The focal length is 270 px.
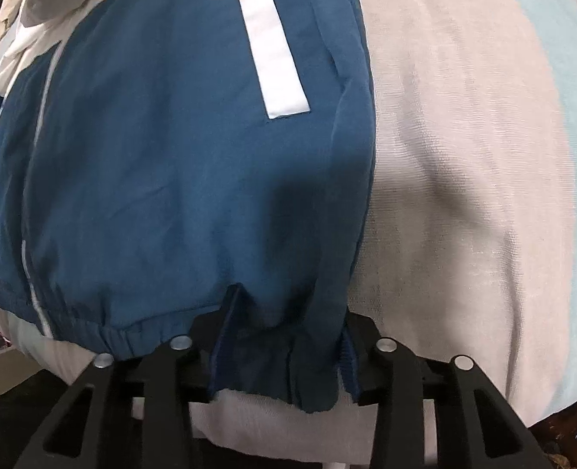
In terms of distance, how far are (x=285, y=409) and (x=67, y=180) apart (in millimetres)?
228

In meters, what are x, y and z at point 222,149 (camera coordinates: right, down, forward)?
(-0.032, -0.041, 0.120)

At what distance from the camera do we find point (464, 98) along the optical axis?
109 mm

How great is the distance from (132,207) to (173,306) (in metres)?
0.06

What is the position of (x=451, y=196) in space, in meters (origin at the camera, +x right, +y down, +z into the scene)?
(0.083, -0.019, 0.115)

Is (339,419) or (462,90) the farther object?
(339,419)

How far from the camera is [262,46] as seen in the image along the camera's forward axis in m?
0.11

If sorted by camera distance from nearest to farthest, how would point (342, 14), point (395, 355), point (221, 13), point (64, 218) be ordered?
point (395, 355) < point (342, 14) < point (221, 13) < point (64, 218)

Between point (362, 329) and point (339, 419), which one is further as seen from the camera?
point (339, 419)

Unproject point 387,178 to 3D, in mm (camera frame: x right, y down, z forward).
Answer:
(48, -27, 120)

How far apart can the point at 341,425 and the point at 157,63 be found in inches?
10.44

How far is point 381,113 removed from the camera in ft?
0.39

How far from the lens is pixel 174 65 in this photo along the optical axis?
0.13m

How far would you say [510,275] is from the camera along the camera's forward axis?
11.0cm

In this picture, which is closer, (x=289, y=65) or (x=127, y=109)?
(x=289, y=65)

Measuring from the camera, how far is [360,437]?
0.13 meters

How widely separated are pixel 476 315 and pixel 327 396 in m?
0.09

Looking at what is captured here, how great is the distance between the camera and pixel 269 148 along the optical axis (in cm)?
11.4

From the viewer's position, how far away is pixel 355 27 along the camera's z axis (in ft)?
0.31

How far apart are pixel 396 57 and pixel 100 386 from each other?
0.19 meters

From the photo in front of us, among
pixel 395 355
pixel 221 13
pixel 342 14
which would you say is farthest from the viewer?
pixel 221 13

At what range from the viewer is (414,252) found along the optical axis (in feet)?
0.40

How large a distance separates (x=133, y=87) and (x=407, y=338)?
22.9 cm
